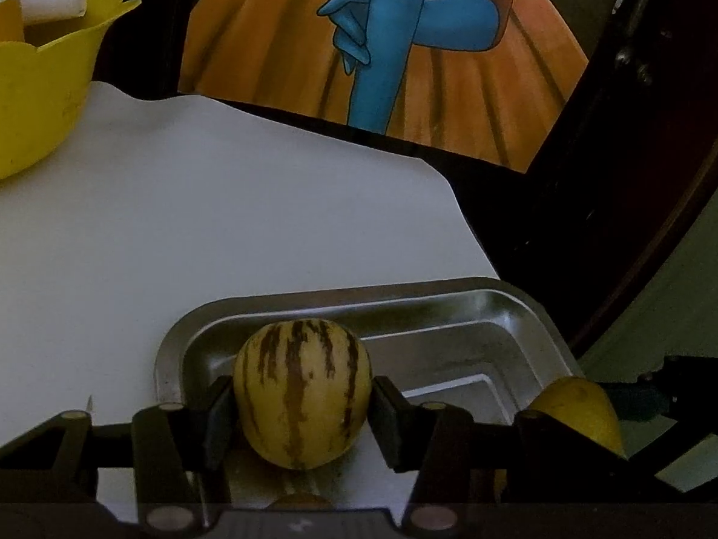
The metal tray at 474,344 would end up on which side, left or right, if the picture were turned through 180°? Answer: left
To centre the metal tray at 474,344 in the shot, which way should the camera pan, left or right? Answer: right
